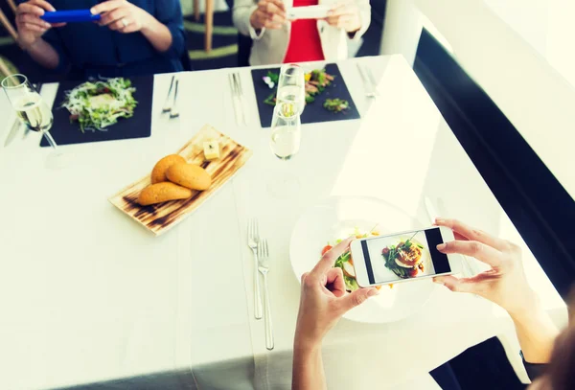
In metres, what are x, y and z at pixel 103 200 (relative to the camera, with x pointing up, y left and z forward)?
(-0.01, 0.44, 1.01)

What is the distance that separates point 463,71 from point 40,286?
2047mm

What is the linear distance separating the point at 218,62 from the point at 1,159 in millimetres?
1694

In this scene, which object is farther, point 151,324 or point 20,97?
point 20,97

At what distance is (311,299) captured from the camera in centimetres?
72

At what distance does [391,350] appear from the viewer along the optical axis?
820 millimetres

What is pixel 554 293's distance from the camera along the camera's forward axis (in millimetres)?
847

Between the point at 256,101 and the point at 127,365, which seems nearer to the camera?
the point at 127,365

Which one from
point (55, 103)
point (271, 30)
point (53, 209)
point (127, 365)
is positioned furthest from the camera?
point (271, 30)

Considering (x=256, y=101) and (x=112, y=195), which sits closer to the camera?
(x=112, y=195)

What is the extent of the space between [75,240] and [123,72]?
837 millimetres

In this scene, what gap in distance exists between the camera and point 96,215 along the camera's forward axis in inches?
38.5

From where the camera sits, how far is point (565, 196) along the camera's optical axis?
165cm

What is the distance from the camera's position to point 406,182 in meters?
1.07

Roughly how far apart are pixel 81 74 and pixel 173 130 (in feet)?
2.13

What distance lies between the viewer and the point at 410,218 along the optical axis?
0.94 m

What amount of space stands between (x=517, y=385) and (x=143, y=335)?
106 centimetres

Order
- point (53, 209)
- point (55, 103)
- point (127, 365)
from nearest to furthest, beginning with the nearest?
point (127, 365) < point (53, 209) < point (55, 103)

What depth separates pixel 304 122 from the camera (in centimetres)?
120

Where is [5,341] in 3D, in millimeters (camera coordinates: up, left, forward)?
(-272, 524, 783)

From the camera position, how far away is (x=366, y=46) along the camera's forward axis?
2621 millimetres

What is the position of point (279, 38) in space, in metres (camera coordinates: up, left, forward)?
(0.61, 0.03, 1.64)

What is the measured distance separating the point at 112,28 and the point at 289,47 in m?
0.68
